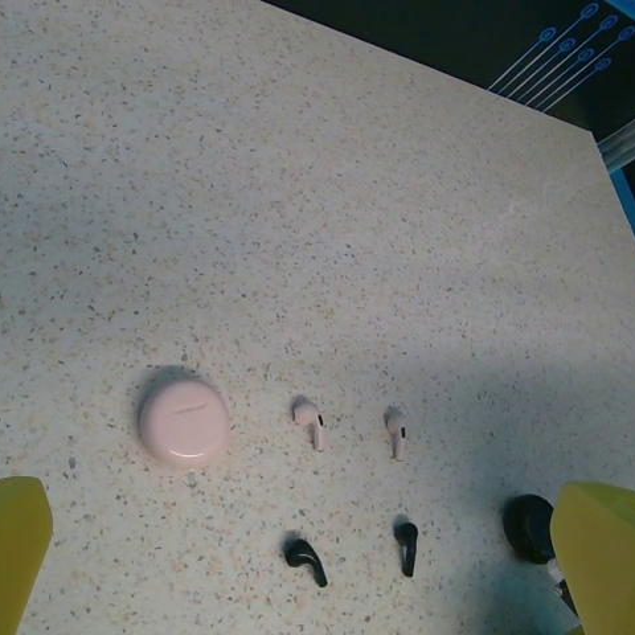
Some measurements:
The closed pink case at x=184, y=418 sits 27.9 cm from the camera.
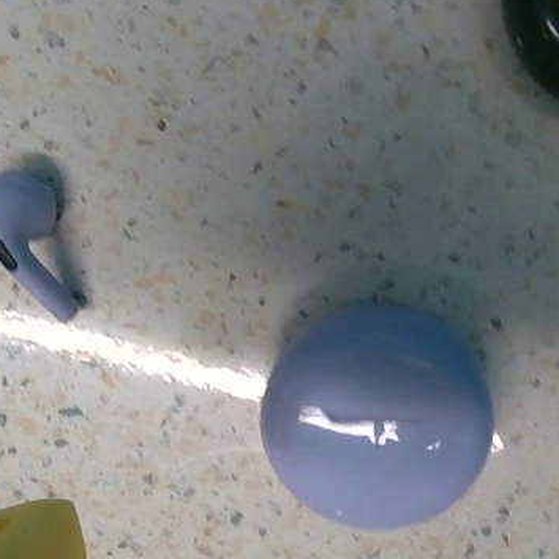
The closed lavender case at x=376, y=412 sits 12.6 cm from the camera.
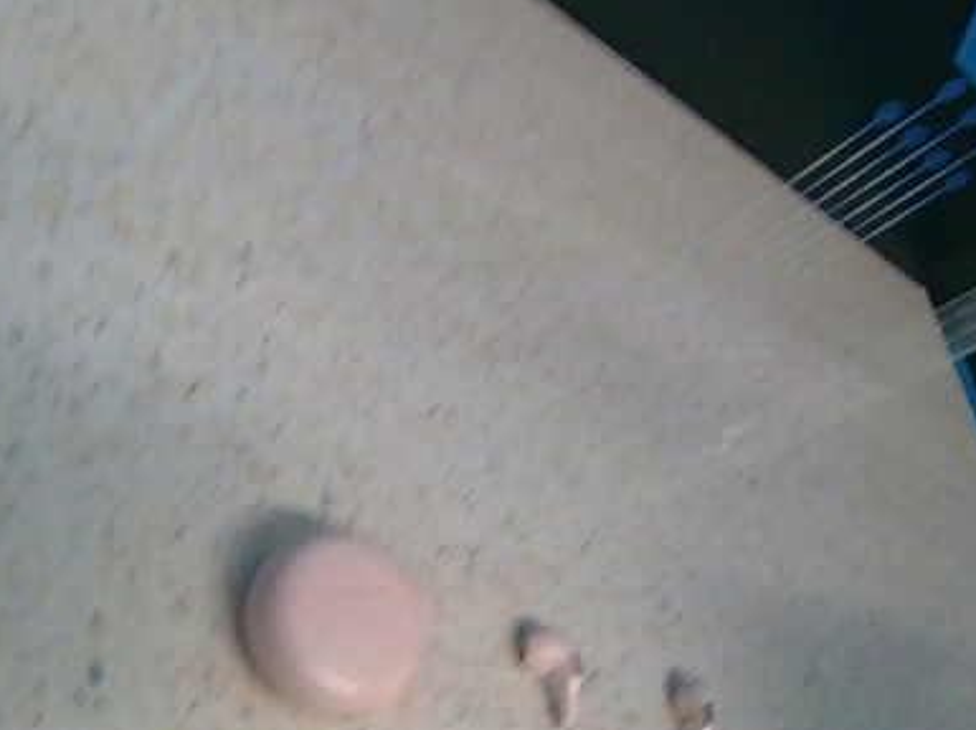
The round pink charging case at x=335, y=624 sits 24.7 cm from the camera.
